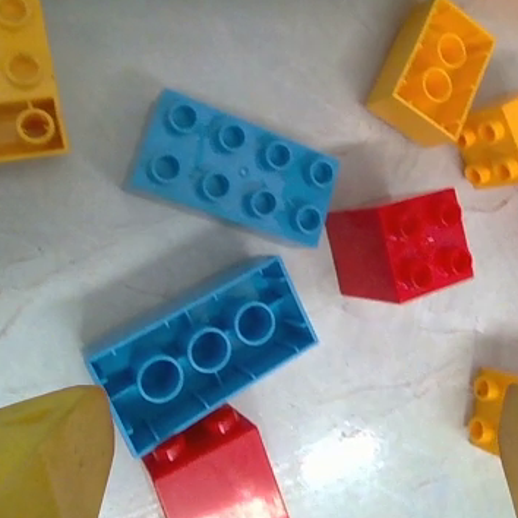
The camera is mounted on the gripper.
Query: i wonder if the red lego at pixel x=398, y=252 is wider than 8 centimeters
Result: no
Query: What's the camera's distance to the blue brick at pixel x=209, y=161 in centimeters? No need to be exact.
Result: 18
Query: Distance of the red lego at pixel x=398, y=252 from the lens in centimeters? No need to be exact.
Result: 18
